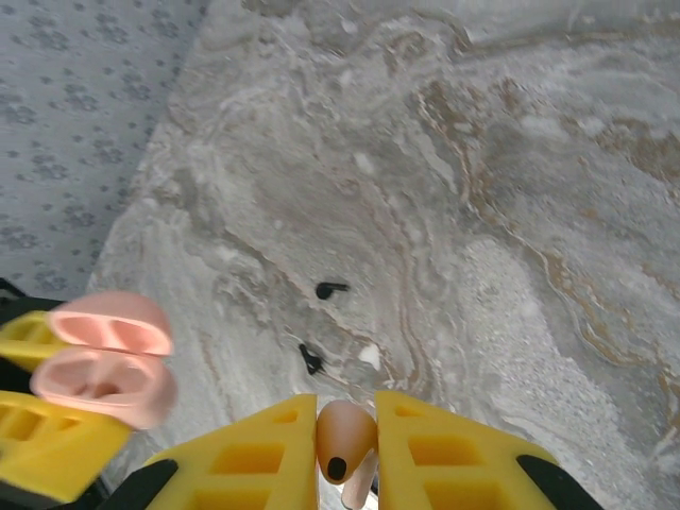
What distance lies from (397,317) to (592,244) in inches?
5.75

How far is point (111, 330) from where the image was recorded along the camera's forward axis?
15.5 cm

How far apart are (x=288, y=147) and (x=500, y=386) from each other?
0.325 meters

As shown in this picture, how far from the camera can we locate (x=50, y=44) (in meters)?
0.574

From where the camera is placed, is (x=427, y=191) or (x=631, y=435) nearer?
(x=631, y=435)

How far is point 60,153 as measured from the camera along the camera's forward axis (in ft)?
2.036

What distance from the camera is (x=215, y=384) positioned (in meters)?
0.433

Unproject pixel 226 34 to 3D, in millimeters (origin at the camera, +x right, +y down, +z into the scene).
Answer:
(-170, -325, 608)

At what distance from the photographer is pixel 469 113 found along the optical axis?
1.124 ft

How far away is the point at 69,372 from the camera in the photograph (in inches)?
5.99

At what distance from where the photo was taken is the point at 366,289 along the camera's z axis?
35.7cm

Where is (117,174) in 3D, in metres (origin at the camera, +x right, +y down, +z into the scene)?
(-0.374, -0.133, 0.686)

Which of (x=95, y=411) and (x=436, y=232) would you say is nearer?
(x=95, y=411)

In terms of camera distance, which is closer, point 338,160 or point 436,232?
point 436,232

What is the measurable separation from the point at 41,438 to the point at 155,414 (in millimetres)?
39

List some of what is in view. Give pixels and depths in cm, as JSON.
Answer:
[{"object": "earbud", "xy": [345, 438], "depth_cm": 8.2}]

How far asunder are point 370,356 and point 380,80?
0.265 meters

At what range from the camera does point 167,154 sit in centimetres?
61.6
